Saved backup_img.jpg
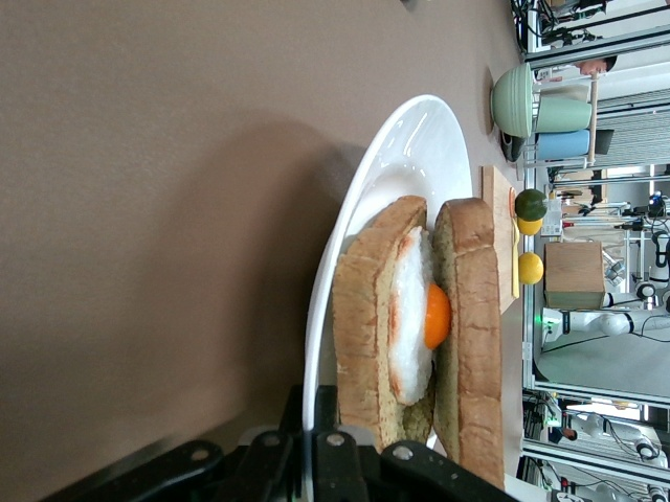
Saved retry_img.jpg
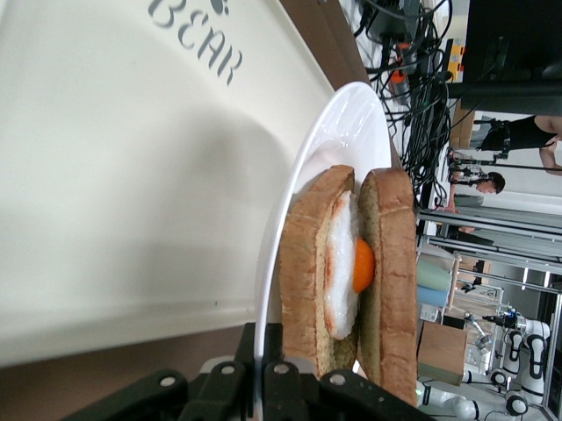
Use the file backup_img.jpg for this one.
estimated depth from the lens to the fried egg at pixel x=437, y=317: 0.188 metres.
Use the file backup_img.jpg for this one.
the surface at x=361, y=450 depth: 0.121 metres.
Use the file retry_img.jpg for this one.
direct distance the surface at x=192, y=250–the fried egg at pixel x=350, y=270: 0.115 metres.
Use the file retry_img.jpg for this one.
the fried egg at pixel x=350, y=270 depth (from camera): 0.192 metres.
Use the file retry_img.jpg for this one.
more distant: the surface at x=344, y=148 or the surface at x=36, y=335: The surface at x=344, y=148.
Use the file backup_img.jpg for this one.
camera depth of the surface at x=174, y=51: 0.126 metres.
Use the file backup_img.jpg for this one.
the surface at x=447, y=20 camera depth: 0.425 metres.
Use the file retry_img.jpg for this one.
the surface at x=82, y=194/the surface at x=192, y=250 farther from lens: The surface at x=192, y=250.
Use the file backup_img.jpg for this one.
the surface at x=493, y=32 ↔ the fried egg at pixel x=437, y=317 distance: 0.704 metres.
